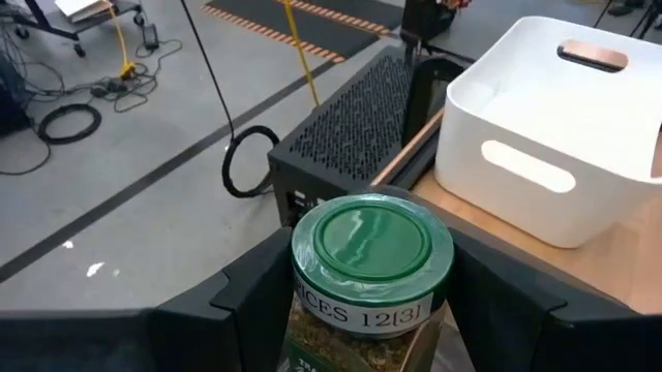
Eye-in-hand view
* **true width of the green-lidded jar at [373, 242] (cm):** 3.8
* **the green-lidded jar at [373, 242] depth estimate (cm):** 8.7
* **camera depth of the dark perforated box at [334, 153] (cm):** 70.2
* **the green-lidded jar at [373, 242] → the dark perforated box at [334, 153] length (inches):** 24.5
